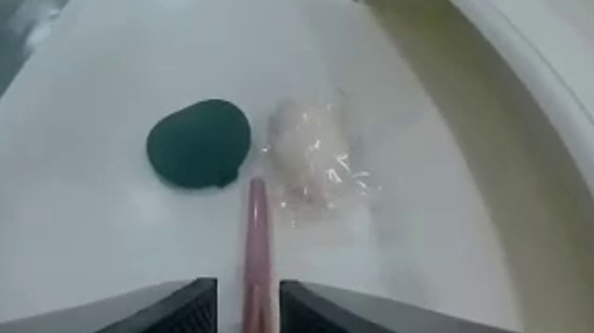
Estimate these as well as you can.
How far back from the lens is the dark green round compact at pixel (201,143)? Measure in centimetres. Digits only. 16.8
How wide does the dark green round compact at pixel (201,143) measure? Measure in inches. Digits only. 2.3
